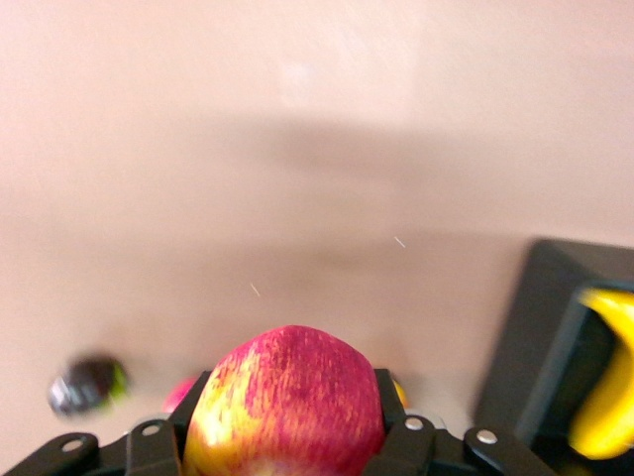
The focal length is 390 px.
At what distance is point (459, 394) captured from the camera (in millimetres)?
407

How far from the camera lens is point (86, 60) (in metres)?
0.31

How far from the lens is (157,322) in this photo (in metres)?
0.40

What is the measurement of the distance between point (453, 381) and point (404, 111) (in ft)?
0.91

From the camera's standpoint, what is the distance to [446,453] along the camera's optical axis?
105 millimetres

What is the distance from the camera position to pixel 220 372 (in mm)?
122

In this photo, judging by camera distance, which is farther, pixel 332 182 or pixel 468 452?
pixel 332 182

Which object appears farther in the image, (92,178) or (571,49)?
(92,178)

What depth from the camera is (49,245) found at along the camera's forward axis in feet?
1.23

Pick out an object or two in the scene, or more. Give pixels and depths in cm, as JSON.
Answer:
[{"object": "apple", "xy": [284, 403], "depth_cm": 10.6}]

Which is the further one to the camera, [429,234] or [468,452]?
[429,234]

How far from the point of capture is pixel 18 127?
33.2cm

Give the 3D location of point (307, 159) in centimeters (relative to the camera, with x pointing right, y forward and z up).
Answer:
(-1.1, 32.4, 7.0)

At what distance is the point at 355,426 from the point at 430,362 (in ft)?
1.03

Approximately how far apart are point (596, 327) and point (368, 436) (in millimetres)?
359

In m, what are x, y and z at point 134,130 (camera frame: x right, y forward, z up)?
(-0.159, 0.326, 0.095)

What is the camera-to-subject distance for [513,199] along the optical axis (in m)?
0.32
